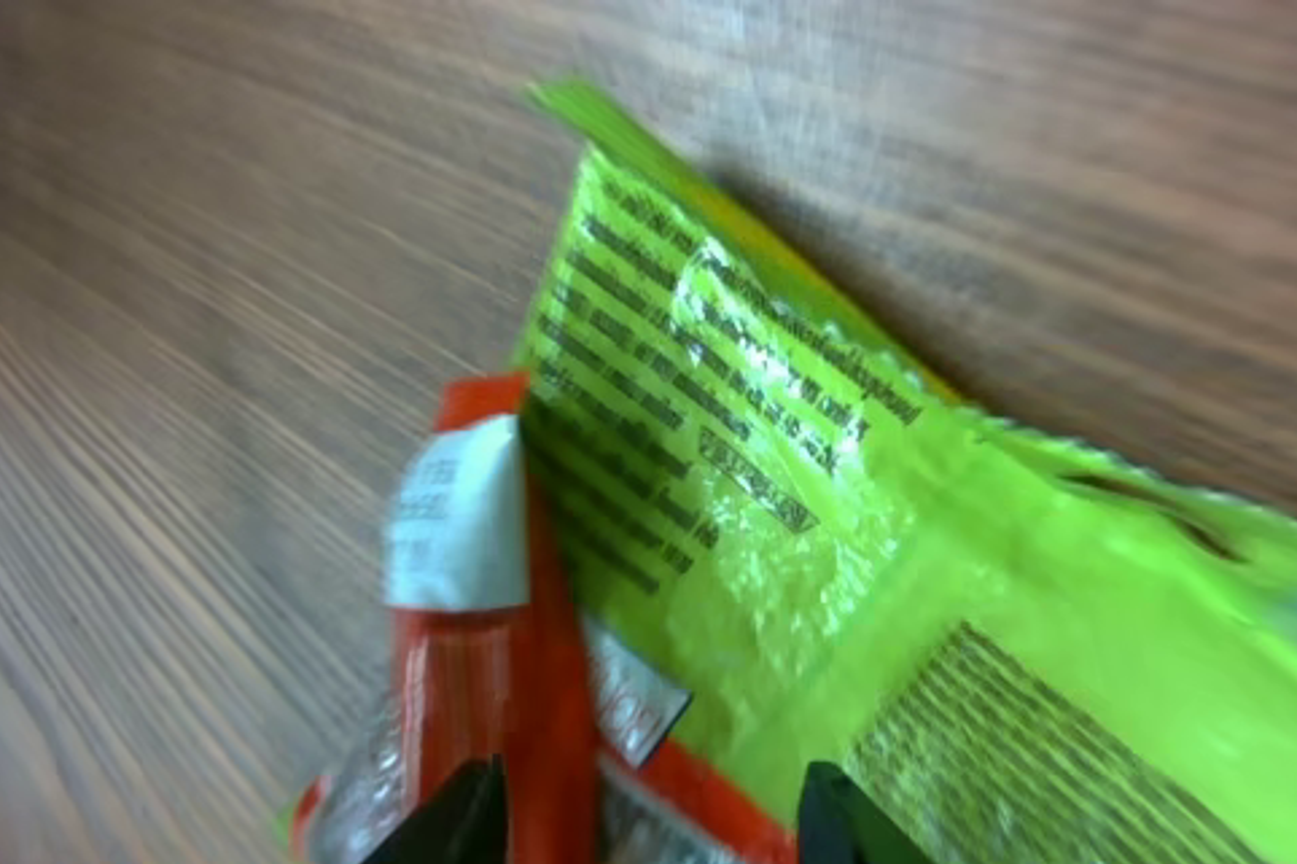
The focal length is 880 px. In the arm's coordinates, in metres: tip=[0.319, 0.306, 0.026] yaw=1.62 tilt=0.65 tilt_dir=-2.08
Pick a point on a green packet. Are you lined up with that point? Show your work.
Green packet: pixel (1163, 701)
Going straight down, the gripper lands at: (740, 738)
Error right in the picture ≈ 0.047 m
Error up in the picture ≈ 0.013 m
Picture right, in the arm's axes = (cos(yaw), sin(yaw)) = (cos(1.62), sin(1.62)) = (-0.049, 0.999)
Picture up, in the arm's axes = (-sin(yaw), cos(yaw)) = (-0.999, -0.049)
Move = error right · picture right + error up · picture up = 0.047 · (-0.049, 0.999) + 0.013 · (-0.999, -0.049) = (-0.015, 0.046) m
New position = tip + move = (0.319, 0.306) + (-0.015, 0.046) = (0.304, 0.352) m
Distance to move = √((-0.015)² + 0.046²) = 0.048 m
Lined up (within 0.02 m)? 0.048 ≥ 0.02, so no
